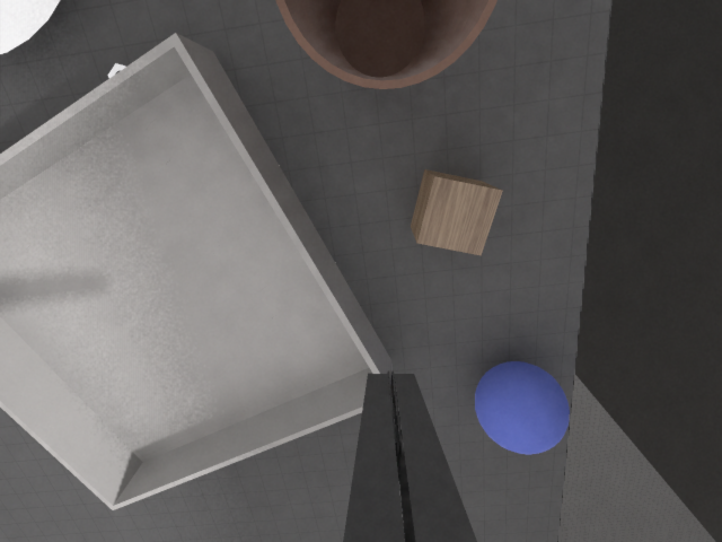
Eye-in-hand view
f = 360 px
Input: camera distance: the spot at pixel 529,461 less than the cup at 385,36? Return a boolean.
Output: false
Input: camera distance: the block at 454,212 less than the tray at 167,286? Return a boolean.
Output: true
Input: camera distance: the spot at pixel 165,344 less than the spot at pixel 566,202? Return a boolean.
Output: false
Input: camera distance: the ball at 521,408 less than the spot at pixel 715,243? Return a boolean.
Output: true
Input: Estimate how far from the lens the spot at pixel 446,137 is. In inches, please.
Output: The depth is 9.5 in.
Input: Give me the depth of the spot at pixel 336,215. In inches, please.
Output: I'd estimate 10.3 in.
Input: Depth estimate for the spot at pixel 293,104, please. In inches, please.
Output: It's 9.3 in away.
Input: How far from the spot at pixel 446,137 is the spot at pixel 529,461? In inches, please.
Output: About 12.1 in, straight-line.
